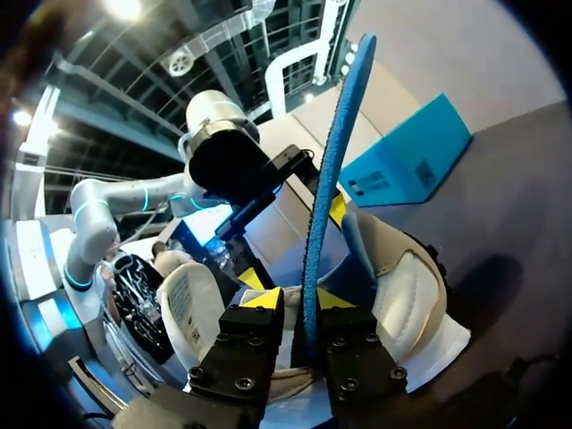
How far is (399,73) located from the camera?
1.093 m

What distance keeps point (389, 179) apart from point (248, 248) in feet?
1.026

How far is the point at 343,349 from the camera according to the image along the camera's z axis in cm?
6.1

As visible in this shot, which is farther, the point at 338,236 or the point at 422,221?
the point at 338,236

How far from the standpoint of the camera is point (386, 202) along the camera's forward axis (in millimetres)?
427

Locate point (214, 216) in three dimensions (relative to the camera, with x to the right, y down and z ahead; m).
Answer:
(-0.834, -0.031, 1.743)

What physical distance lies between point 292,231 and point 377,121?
1.767 m

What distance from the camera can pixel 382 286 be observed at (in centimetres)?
9.1

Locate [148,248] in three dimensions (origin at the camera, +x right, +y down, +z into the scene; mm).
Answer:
(-2515, 473, 2393)

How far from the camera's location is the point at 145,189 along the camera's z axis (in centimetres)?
44.4

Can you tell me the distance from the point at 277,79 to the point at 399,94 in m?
3.710

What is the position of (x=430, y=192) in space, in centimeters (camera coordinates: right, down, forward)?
(24.9, -5.2, 29.2)

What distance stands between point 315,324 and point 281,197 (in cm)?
183.7

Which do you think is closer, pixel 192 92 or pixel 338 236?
pixel 338 236

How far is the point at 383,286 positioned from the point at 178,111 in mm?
5593

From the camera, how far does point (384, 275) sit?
3.64 inches

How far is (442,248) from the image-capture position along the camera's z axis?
6.75 inches

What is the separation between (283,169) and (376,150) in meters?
0.234

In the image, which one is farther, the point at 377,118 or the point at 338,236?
the point at 377,118

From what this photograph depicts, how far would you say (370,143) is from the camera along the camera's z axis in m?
2.146

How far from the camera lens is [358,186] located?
513 millimetres

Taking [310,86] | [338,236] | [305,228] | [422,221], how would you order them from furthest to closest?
[310,86], [305,228], [338,236], [422,221]

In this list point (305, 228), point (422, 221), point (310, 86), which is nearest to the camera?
point (422, 221)
